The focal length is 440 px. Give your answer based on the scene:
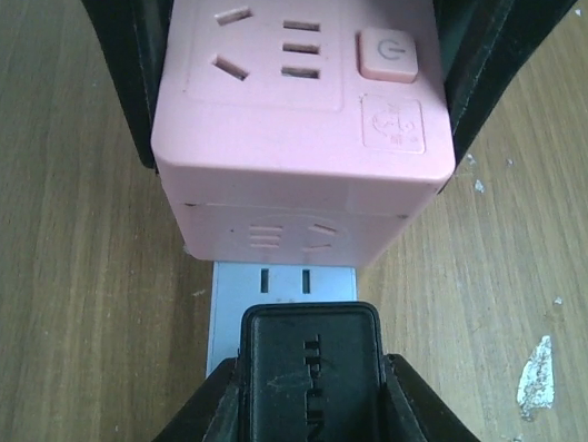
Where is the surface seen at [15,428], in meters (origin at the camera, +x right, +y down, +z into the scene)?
(-0.087, 0.064, 0.137)

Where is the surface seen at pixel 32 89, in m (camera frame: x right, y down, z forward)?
(-0.109, -0.055, 0.186)

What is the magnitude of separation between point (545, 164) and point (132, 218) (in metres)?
0.175

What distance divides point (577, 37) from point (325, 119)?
210mm

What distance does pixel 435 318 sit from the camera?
0.158 meters

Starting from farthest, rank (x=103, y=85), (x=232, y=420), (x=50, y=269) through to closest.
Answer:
1. (x=103, y=85)
2. (x=50, y=269)
3. (x=232, y=420)

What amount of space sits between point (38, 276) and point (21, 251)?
1.2 centimetres

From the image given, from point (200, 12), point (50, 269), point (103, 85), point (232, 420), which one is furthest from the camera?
point (103, 85)

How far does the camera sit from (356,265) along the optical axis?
129 mm

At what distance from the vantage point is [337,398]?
75 millimetres

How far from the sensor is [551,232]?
17.5cm

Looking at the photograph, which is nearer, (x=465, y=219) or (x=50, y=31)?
(x=465, y=219)

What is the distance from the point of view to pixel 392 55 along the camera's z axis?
9.0cm

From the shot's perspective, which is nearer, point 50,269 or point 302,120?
point 302,120

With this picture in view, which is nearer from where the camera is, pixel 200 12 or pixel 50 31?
pixel 200 12

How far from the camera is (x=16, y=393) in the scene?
0.463 ft

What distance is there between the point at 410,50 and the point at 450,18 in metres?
0.016

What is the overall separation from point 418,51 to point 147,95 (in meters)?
0.057

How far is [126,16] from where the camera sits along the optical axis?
7.7cm

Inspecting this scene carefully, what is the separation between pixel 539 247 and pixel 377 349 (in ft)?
0.415

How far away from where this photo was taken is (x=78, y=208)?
0.547 ft

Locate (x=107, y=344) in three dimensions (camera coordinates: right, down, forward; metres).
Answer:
(-0.063, 0.042, 0.148)

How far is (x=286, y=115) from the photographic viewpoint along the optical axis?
0.084m
